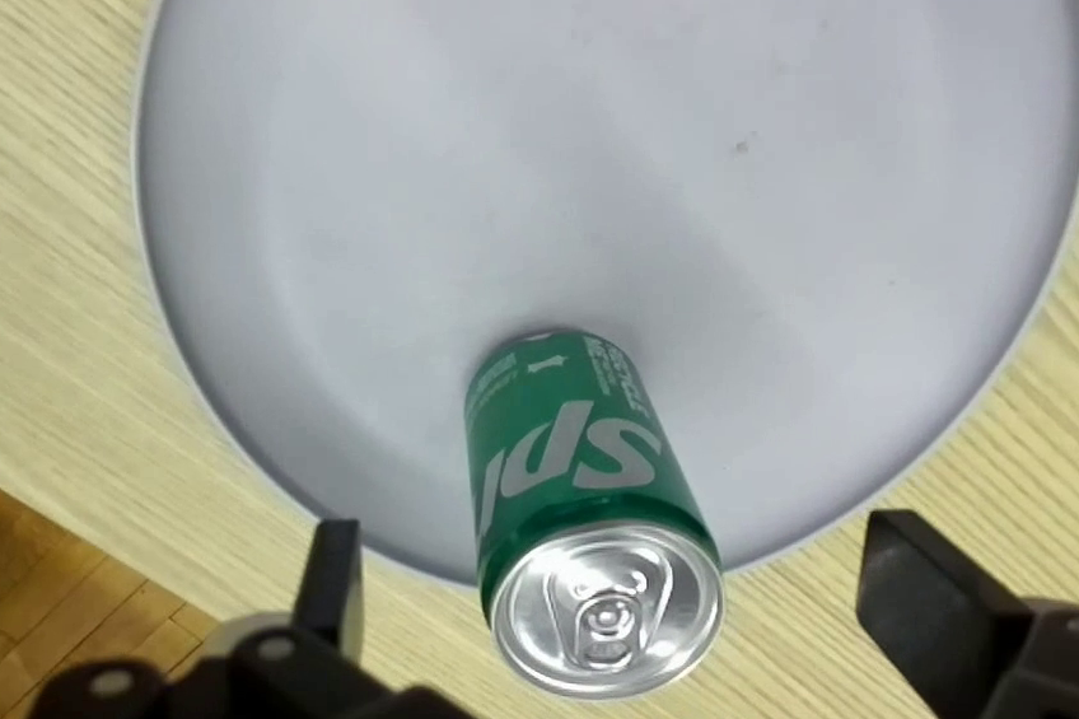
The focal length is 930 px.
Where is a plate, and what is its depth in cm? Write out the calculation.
Pixel: (377, 140)
Endpoints: (155, 291), (1042, 291)
Size in pixels = 1042 - 155 = 887 px
True size ≈ 26.2 cm
Distance = focal length · true size / size in pixels = 930 · 26.2 / 887 = 27.5 cm
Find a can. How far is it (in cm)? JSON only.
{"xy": [575, 443], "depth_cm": 22.4}
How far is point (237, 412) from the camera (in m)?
0.290
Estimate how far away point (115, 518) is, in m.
0.322
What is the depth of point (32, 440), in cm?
30.8
